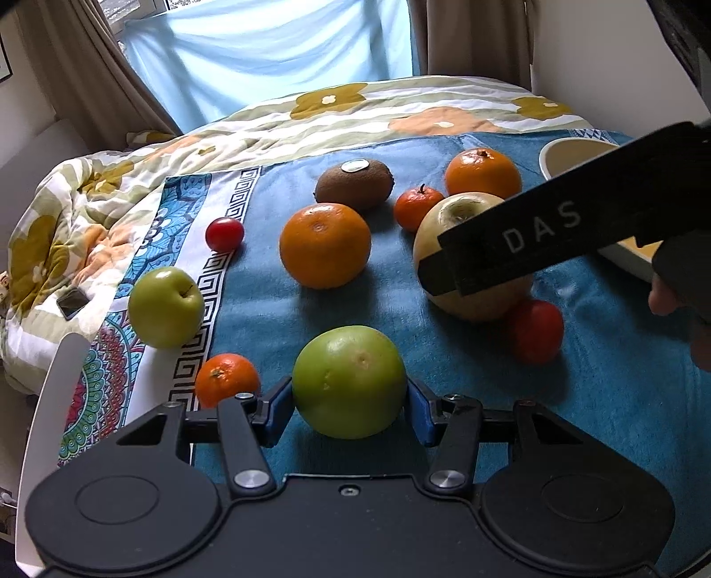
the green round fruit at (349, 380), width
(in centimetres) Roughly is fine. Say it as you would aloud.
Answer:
five centimetres
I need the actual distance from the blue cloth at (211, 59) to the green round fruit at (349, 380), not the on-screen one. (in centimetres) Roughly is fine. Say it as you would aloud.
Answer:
one hundred sixty-nine centimetres
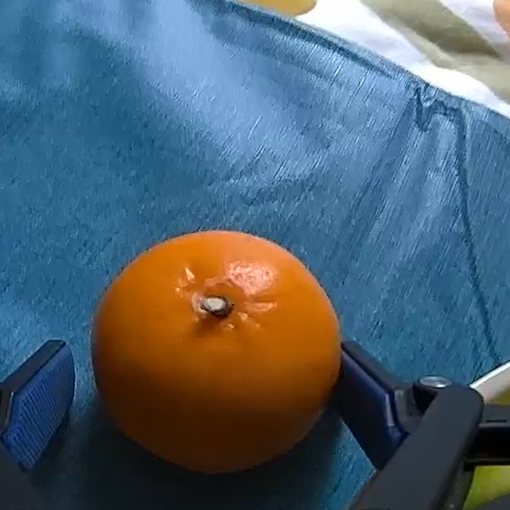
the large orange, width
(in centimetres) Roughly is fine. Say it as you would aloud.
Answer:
five centimetres
